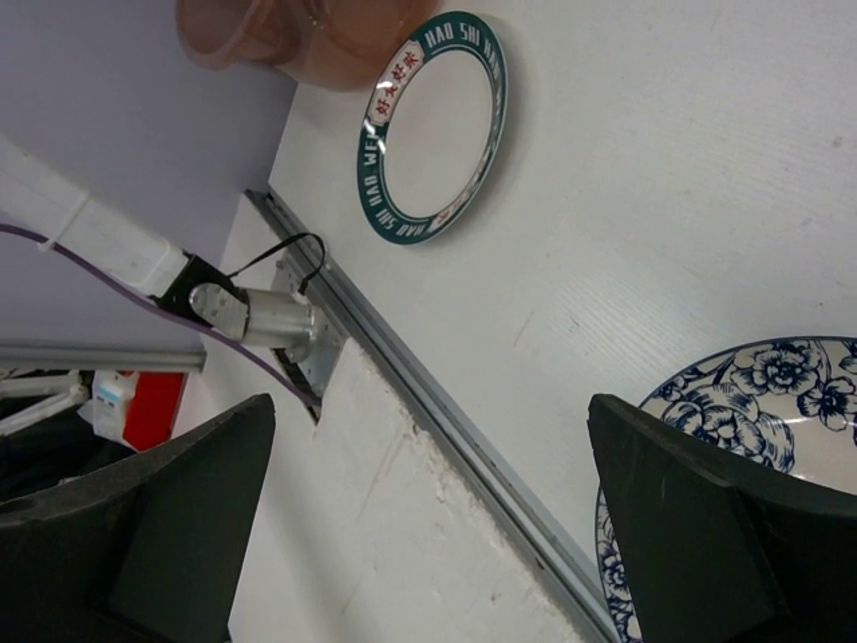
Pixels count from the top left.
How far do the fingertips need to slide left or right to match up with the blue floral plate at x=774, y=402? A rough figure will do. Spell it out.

right: one hundred sixty-seven millimetres

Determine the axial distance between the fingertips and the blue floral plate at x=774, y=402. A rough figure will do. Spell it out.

fifty-eight millimetres

